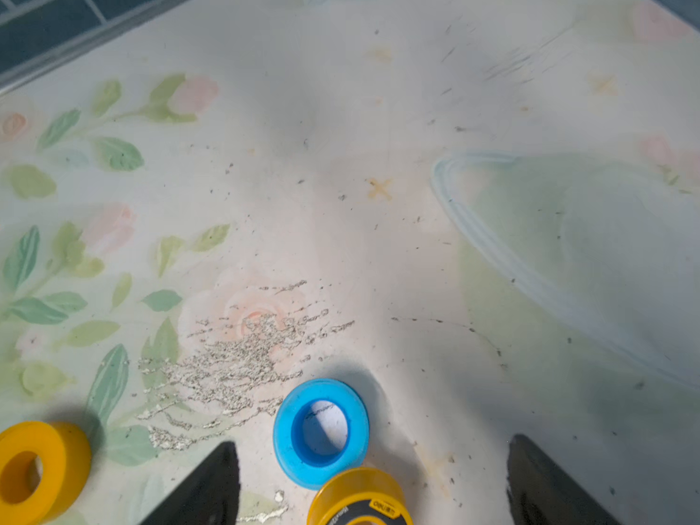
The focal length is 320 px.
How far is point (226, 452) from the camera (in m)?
0.09
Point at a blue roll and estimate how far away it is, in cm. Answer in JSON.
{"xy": [308, 468], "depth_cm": 17.9}
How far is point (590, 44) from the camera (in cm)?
30.7
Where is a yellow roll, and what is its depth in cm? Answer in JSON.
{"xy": [358, 511], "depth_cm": 16.1}
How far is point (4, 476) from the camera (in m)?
0.19
